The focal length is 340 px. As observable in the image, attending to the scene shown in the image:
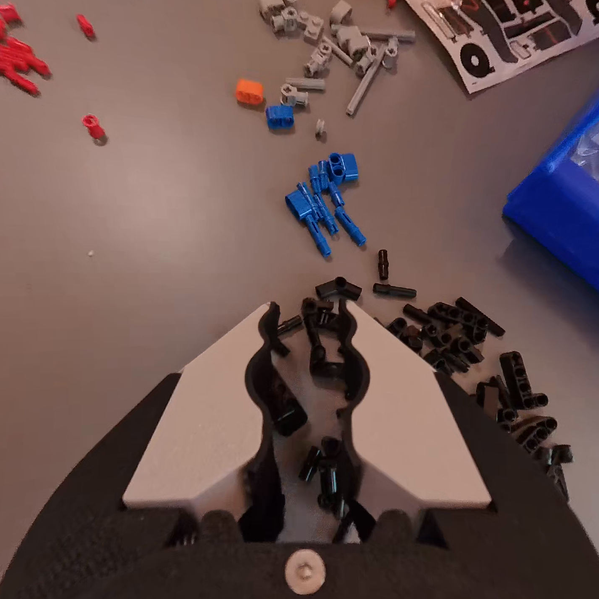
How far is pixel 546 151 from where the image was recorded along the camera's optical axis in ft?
0.746

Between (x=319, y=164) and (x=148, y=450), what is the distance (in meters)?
0.173

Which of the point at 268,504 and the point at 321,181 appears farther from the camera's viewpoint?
the point at 321,181

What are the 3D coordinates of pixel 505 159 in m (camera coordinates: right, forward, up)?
(0.131, 0.222, 0.086)

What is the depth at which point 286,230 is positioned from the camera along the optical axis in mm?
191

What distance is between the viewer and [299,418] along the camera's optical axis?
0.155m

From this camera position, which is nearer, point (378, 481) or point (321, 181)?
point (378, 481)

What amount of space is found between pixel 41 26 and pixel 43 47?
1.4 centimetres

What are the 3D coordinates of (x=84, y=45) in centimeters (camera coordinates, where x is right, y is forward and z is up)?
(-11.8, 21.1, 13.9)

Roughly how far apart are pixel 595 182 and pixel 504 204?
0.183 feet

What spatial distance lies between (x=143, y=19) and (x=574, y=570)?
0.981ft

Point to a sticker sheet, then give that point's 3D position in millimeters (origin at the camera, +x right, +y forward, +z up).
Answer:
(509,7), at (148, 258, 201)

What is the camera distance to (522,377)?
0.561 feet

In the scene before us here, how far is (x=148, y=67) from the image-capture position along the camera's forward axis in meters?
0.212

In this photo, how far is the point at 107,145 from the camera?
19.5 centimetres

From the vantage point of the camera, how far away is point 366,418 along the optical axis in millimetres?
76

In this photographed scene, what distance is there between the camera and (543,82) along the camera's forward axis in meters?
0.245

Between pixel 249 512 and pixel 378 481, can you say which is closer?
pixel 378 481
